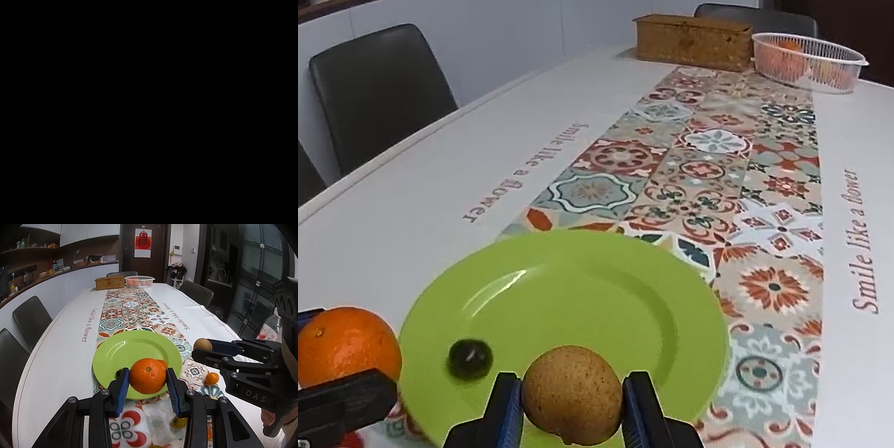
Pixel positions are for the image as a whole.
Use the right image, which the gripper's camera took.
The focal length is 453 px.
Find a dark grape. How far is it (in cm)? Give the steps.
Pixel: (469, 358)
Endpoints: (447, 361), (493, 361)
Apparent size = 493 - 447 = 46 px
Physical size ≈ 2.9 cm
Distance from the camera = focal length * physical size / apparent size = 453 * 2.9 / 46 = 28.6 cm
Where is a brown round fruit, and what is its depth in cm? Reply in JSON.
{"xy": [573, 394], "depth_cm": 10.6}
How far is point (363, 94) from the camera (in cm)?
96.1
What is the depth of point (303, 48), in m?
0.849
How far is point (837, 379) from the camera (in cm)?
25.9
